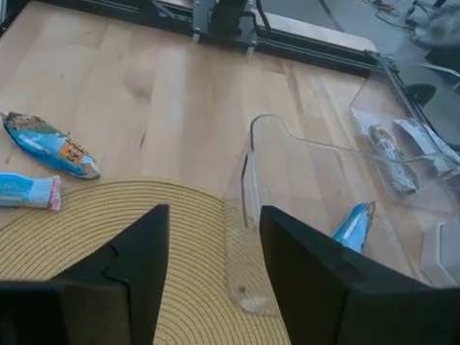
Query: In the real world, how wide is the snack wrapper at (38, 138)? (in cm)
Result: It measures about 3.8 centimetres.
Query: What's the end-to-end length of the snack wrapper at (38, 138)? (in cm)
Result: It's about 12.9 centimetres long.
